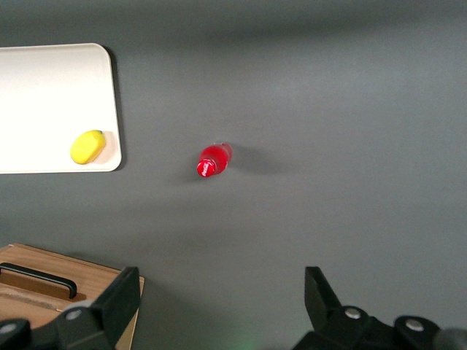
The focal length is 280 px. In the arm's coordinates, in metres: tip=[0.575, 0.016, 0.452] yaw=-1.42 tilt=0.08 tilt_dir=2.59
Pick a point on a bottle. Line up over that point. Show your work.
Bottle: pixel (214, 157)
Spot straight below the gripper: (244, 159)
Offset right in the picture ≈ -0.044 m
Offset up in the picture ≈ 0.026 m
Picture right, in the arm's axes = (cos(yaw), sin(yaw)) = (cos(-1.42), sin(-1.42)) = (0.150, -0.989)
Picture up, in the arm's axes = (-sin(yaw), cos(yaw)) = (0.989, 0.150)
Move = offset right × picture right + offset up × picture up = -0.044 × (0.150, -0.989) + 0.026 × (0.989, 0.150) = (0.019, 0.047) m
New position = tip + move = (0.575, 0.016) + (0.019, 0.047) = (0.594, 0.063) m
Distance to move = √(0.019² + 0.047²) = 0.051 m
Lined up already (within 0.02 m)? 0.051 ≥ 0.02, so no
